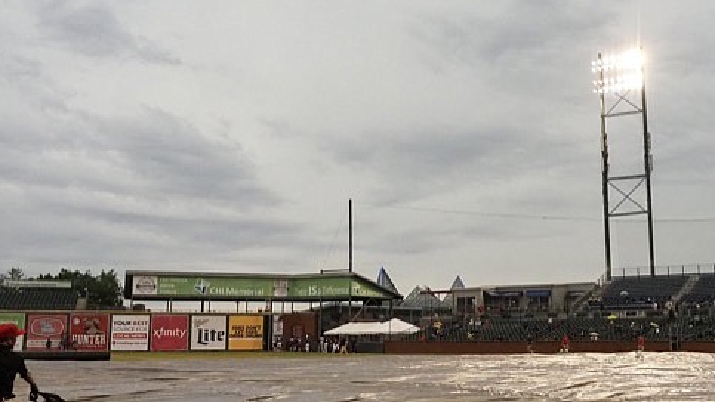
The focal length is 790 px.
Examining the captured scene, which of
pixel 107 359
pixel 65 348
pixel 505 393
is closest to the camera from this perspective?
pixel 505 393

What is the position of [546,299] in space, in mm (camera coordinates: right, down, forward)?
(17746, 9225, 73318)

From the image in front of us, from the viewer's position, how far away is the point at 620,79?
61.9 meters

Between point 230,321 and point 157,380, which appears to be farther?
point 230,321

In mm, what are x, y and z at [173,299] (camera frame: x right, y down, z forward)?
(-15290, 8246, 67991)

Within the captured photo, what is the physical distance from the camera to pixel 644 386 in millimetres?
16844

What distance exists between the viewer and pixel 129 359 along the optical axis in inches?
1703

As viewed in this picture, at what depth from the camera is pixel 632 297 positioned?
58.7m

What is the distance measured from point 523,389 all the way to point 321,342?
4524 cm

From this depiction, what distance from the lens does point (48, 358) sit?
4111 cm

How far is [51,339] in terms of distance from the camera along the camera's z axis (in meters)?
57.2

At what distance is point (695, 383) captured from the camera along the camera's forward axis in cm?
1776

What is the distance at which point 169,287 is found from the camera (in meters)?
67.9

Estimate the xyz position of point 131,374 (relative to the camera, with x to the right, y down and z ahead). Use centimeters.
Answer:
(-678, 523, 2454)

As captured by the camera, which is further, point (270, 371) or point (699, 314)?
point (699, 314)

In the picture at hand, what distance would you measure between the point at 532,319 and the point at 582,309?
17.3 feet

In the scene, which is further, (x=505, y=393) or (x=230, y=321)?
(x=230, y=321)

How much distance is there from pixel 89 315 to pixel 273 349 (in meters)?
14.0

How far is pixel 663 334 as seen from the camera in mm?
45489

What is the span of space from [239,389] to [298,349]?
45.6 meters

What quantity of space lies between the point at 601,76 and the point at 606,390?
51.1m

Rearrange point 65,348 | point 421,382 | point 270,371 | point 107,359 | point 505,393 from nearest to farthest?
1. point 505,393
2. point 421,382
3. point 270,371
4. point 107,359
5. point 65,348

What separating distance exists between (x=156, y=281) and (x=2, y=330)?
6182 centimetres
